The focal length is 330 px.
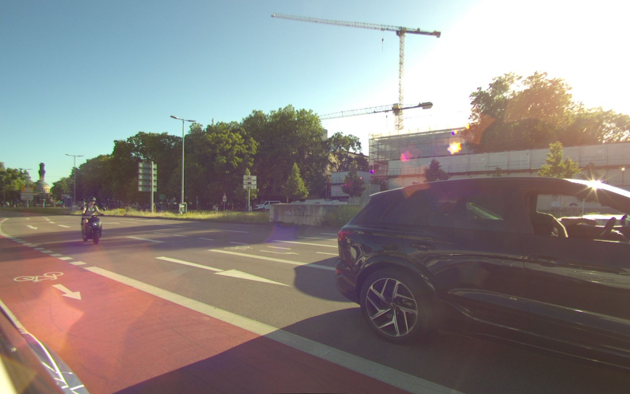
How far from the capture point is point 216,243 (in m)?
11.8

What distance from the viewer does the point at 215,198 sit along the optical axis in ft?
207

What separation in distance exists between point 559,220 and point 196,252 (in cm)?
864

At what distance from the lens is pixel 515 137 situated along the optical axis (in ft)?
194

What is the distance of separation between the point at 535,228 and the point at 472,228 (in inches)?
18.2

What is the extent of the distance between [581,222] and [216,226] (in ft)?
59.2

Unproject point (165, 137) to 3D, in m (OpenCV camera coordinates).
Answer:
(-34.15, -13.34, 77.48)

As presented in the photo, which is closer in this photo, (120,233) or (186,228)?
(120,233)

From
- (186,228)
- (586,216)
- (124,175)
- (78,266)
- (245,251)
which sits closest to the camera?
(586,216)

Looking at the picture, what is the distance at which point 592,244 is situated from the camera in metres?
3.63

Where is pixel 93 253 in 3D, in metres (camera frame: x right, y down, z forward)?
(-6.31, 1.62, 9.51)

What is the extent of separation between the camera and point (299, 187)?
40.2 m

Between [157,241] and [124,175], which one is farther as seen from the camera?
[124,175]

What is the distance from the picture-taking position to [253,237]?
1346 centimetres

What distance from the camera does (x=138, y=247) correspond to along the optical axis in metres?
11.0

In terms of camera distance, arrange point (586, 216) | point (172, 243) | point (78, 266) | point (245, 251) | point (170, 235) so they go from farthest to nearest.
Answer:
point (170, 235)
point (172, 243)
point (245, 251)
point (78, 266)
point (586, 216)

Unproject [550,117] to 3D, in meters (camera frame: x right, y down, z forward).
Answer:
(34.00, -10.80, 46.39)

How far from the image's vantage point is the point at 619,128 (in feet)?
173

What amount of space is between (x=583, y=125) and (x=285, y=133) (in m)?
56.9

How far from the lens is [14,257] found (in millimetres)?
9108

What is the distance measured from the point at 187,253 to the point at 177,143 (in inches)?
2994

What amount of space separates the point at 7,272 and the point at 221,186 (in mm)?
58191

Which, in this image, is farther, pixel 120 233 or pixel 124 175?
pixel 124 175
